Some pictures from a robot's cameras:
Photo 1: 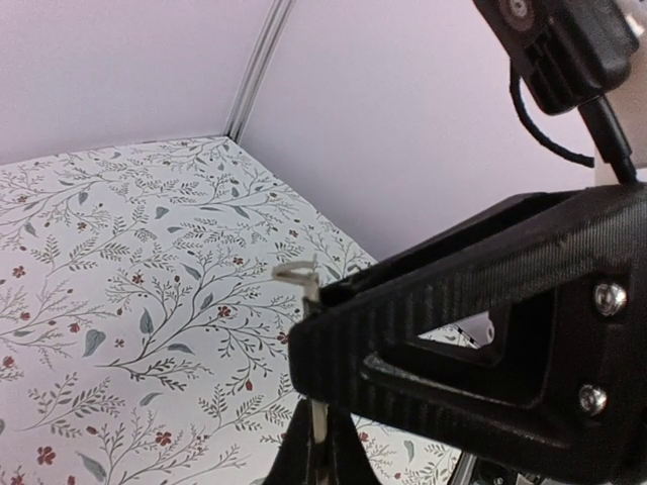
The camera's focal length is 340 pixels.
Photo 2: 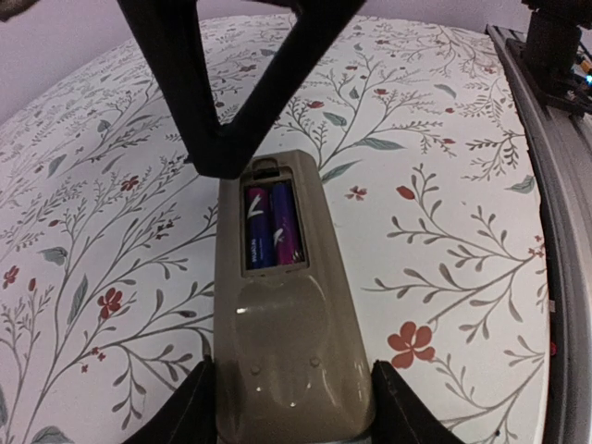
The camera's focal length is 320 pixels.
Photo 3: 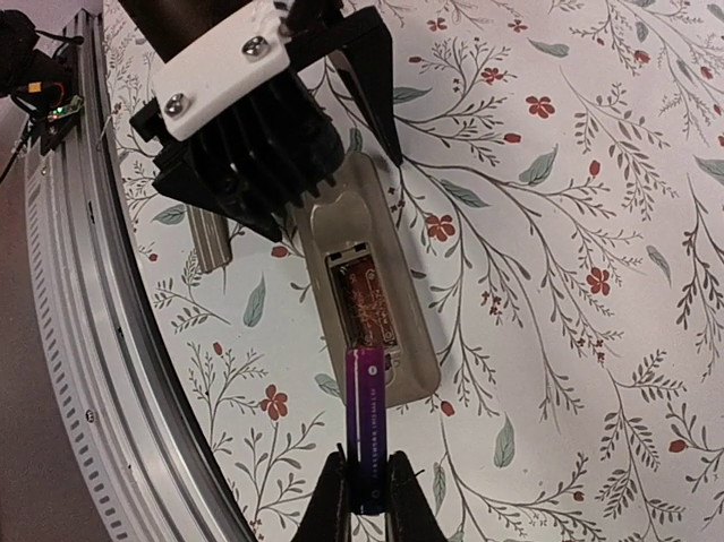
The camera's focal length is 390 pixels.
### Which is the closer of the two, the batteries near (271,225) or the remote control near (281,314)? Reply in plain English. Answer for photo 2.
I'd say the remote control.

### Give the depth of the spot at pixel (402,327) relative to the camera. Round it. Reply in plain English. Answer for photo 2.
Roughly 11 cm.

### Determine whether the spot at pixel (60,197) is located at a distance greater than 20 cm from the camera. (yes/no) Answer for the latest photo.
Yes.

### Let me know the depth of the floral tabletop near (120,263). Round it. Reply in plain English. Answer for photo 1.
I'd estimate 36 cm.

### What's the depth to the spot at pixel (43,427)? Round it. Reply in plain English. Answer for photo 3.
I'd estimate 26 cm.

